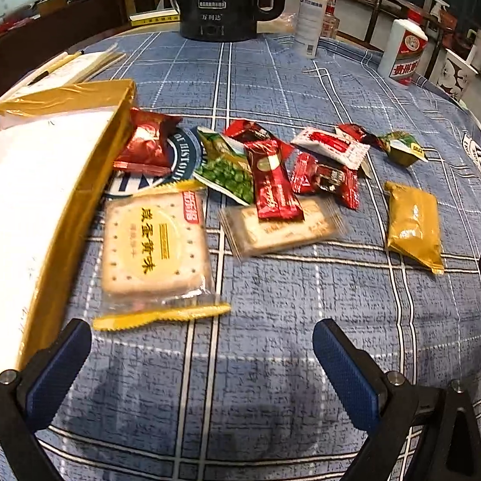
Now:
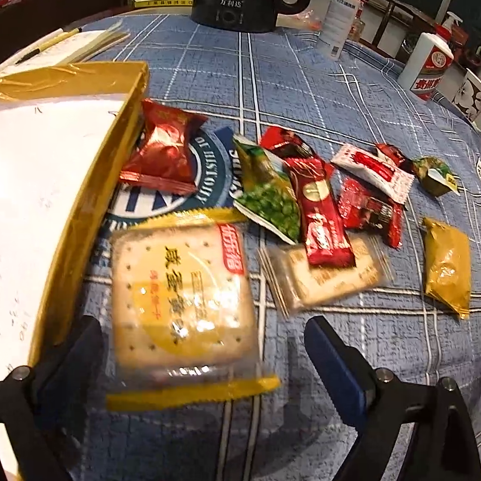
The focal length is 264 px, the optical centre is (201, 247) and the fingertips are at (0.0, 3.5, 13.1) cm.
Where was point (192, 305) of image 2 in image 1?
[159, 246]
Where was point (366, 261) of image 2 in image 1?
[317, 217]
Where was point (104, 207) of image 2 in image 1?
[100, 189]
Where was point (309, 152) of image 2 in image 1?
[266, 136]
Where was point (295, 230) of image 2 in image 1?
[249, 195]
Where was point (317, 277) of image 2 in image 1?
[266, 228]
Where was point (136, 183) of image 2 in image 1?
[126, 170]
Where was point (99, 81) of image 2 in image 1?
[98, 97]
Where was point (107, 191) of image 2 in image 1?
[103, 177]
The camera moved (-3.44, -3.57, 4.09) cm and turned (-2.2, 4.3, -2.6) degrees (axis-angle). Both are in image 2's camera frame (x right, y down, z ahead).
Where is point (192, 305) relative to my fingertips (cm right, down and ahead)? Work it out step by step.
In image 1: (159, 246)
Lens distortion: small
Corrected for the turn = (159, 246) rotated by (2.2, -4.3, 2.6) degrees = (139, 233)
Disparity in y = 233 - 305 = -72 px
Pixels from centre = 233 - 247 = -14 px
Depth = (focal length * move down - pixels from centre * move ahead) / disparity = (264 * (-3.57) - (-14) * 4.09) / (-72) = (-942.48 - (-57.26)) / (-72) = -885.22 / (-72) = 12.3 cm
Right of the camera = (x - centre x) * depth / focal length = (192 - 201) * 12.3 / 264 = -0.4 cm
Down from the camera = (y - centre y) * depth / focal length = (305 - 247) * 12.3 / 264 = 2.7 cm
From the fingertips = (right, down, depth) - fingertips = (-0.4, 2.7, 12.3) - (0.0, 3.5, 13.1) = (-0.4, -0.8, -0.8) cm
Is that point where the fingertips would close? yes
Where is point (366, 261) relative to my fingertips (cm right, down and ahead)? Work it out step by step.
In image 1: (317, 217)
Lens distortion: too large to triangulate
Depth by eye ~ 14.9 cm
Right of the camera ~ 10.9 cm
Down from the camera ~ 1.0 cm
From the fingertips = (right, down, depth) - fingertips = (10.9, 1.0, 14.9) - (0.0, 3.5, 13.1) = (10.9, -2.5, 1.8) cm
Is that point where the fingertips would close? no
